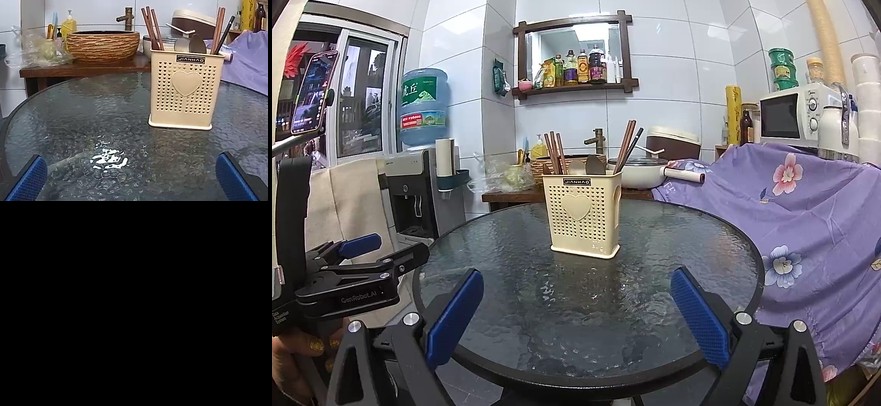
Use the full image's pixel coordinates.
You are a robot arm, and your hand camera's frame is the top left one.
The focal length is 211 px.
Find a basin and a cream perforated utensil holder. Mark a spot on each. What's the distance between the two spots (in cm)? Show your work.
Basin: at (102, 45), depth ≈ 92.9 cm
Cream perforated utensil holder: at (182, 90), depth ≈ 39.4 cm
Gap in the image plane ≈ 31.1 cm
Depth gap = 92.9 - 39.4 = 53.5 cm
Straight-line distance = sqrt(gap in the image plane^2 + depth gap^2) = sqrt(31.1^2 + 53.5^2) = 61.9 cm
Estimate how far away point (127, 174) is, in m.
0.291
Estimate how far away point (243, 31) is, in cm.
124.0
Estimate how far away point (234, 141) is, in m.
0.371
